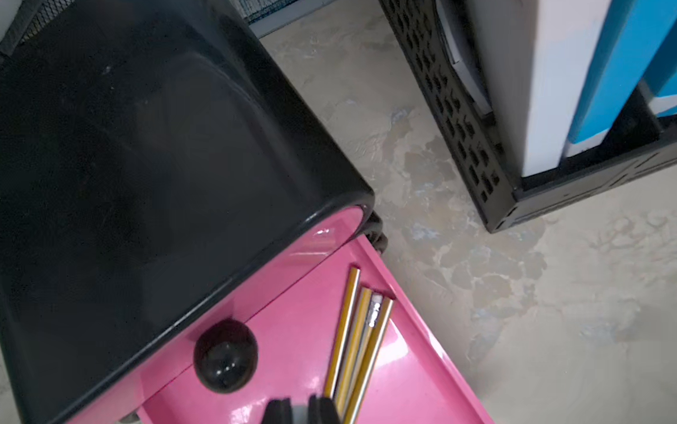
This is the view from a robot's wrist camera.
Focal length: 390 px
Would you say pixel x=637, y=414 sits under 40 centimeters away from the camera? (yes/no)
Yes.
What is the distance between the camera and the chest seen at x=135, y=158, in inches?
7 inches.
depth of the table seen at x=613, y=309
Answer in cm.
29 centimeters.
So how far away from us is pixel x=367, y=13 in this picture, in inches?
15 inches.
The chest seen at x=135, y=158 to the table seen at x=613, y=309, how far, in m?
0.32 meters.
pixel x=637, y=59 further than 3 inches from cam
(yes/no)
Yes.
